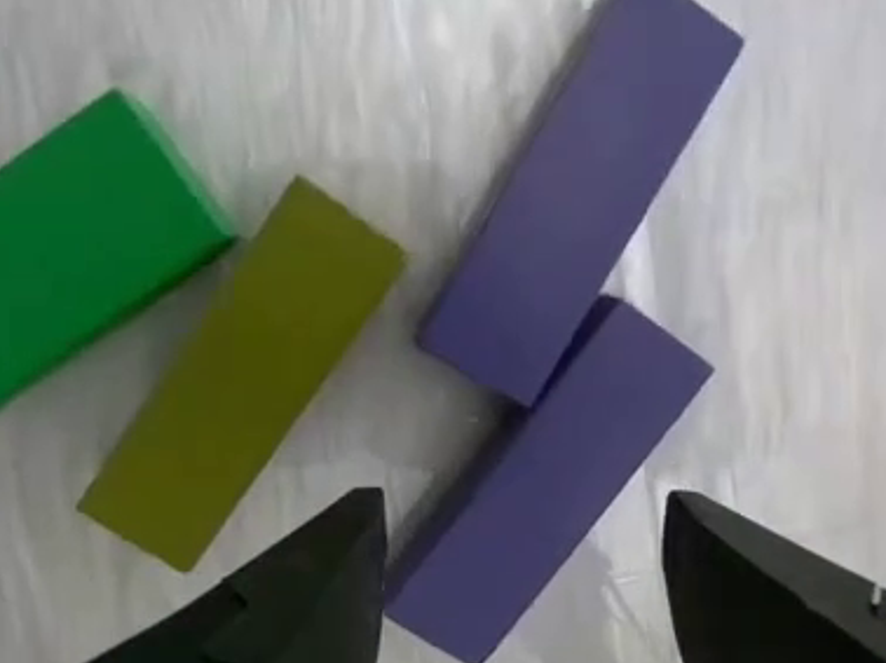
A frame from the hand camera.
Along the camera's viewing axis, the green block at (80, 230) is 5 in out.
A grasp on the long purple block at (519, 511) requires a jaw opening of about 1 in.
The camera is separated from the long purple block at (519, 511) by 6 in.
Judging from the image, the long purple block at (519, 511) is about 3 in long.
